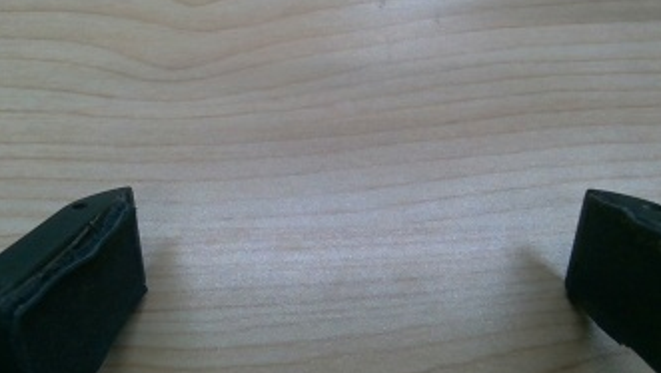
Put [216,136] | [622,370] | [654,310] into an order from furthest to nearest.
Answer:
[216,136], [622,370], [654,310]

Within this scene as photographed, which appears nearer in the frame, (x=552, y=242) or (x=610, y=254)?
(x=610, y=254)

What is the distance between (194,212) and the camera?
0.336 ft

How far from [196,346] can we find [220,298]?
0.01 metres

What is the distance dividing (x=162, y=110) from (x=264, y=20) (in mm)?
41

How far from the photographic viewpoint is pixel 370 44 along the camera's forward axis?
0.415 feet

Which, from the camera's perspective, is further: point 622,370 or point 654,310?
point 622,370

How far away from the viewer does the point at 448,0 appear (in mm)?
135

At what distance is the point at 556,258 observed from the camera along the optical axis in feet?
0.33

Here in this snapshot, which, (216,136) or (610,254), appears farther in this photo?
(216,136)

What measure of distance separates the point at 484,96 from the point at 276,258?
0.07 meters

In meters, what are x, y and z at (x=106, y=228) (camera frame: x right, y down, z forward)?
(-0.038, 0.007, 0.071)

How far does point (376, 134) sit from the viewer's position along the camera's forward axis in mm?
114

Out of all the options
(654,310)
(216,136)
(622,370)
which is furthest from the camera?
(216,136)

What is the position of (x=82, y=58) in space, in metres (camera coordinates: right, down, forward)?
(-0.071, -0.037, 0.121)

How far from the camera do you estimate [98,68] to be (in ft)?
0.39

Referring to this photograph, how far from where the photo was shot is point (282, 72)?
121 mm

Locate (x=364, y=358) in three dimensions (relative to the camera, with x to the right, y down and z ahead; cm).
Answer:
(0.7, 3.6, 9.0)

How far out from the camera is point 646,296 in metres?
0.07

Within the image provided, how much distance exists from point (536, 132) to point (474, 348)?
59 mm

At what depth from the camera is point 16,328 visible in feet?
0.17

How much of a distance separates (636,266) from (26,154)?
134 mm

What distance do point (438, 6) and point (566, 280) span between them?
0.09 m
